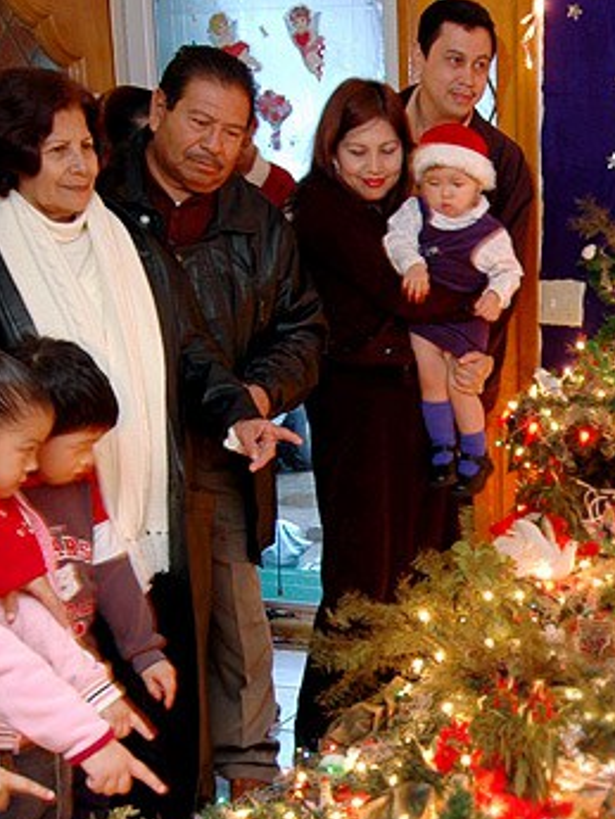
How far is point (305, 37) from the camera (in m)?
4.750
